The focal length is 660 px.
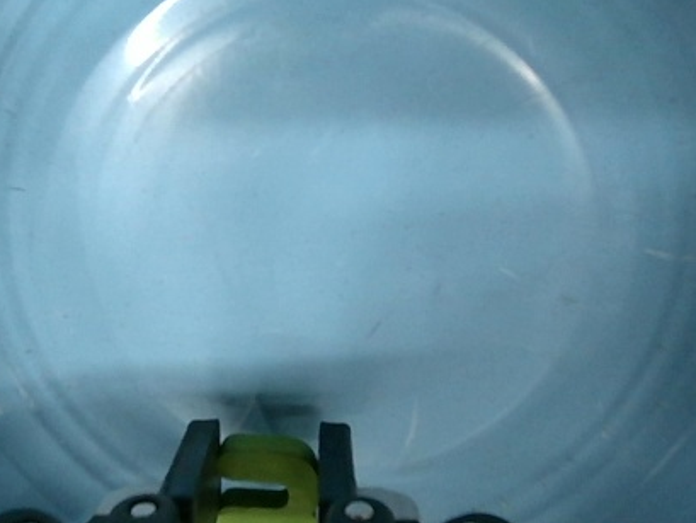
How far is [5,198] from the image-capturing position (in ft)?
0.472

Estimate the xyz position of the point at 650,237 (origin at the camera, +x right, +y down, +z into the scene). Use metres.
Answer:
(0.068, -0.005, 0.152)

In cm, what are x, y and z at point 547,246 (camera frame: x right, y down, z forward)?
(4.5, -0.4, 15.4)

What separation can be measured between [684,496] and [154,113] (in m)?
0.148

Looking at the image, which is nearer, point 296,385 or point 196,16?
point 196,16

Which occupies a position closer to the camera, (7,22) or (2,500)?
(7,22)

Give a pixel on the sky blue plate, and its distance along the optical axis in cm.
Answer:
(16, 160), 14.1 cm

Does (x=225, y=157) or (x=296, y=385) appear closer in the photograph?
(x=225, y=157)

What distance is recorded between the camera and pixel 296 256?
153 mm

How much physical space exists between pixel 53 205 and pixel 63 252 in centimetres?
1.2

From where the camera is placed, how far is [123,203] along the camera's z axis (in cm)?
14.8

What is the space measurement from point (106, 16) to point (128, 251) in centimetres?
5.2

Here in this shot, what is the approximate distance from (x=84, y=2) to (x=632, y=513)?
16.9 cm

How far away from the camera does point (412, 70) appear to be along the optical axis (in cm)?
14.0

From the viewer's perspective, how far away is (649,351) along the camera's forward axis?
160mm

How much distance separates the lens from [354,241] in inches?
6.00

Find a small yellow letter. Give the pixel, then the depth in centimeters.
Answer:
(268,482), 15.2 centimeters

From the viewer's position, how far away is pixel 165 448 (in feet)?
0.558

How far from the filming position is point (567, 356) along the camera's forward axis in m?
0.163
